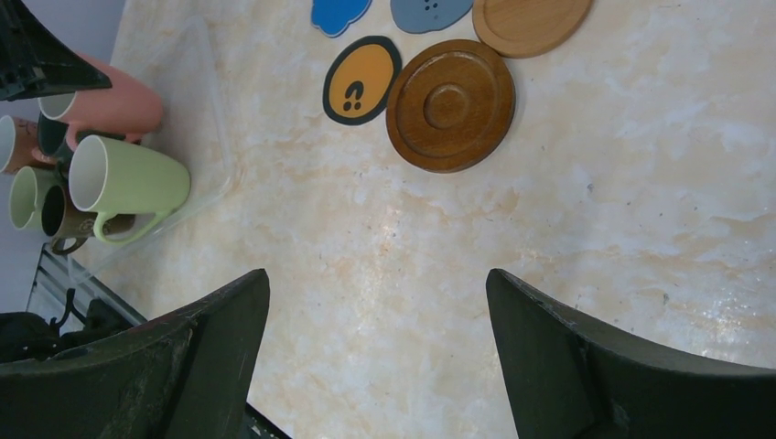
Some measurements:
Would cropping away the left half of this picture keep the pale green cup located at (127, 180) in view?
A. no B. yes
A

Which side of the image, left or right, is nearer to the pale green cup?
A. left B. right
A

